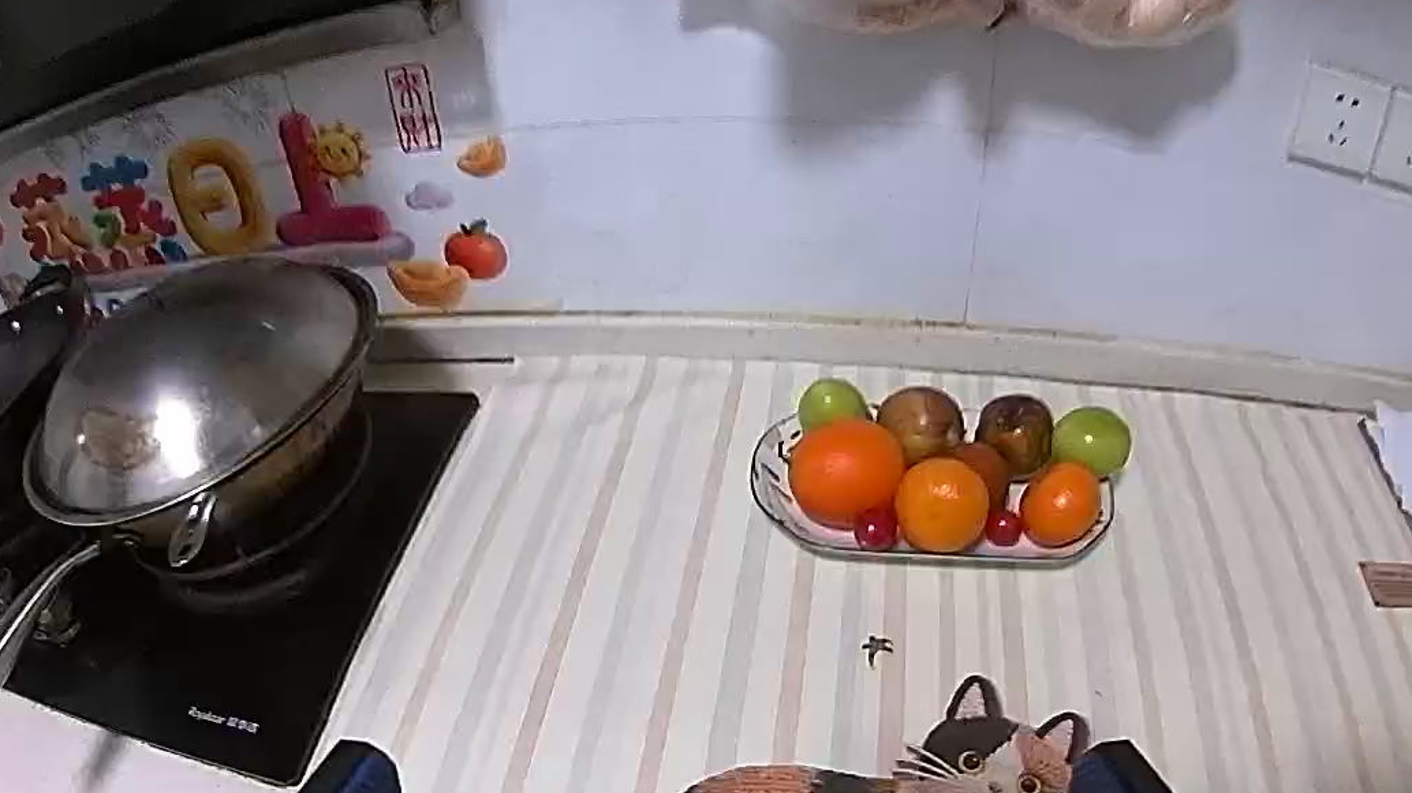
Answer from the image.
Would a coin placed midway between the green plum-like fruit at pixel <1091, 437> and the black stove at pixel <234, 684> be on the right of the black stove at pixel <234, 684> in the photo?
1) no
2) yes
2) yes
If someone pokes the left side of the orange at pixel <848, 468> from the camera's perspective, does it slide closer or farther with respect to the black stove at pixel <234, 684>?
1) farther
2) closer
1) farther
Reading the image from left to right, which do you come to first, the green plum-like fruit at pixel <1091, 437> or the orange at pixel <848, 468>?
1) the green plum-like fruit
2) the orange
2) the orange
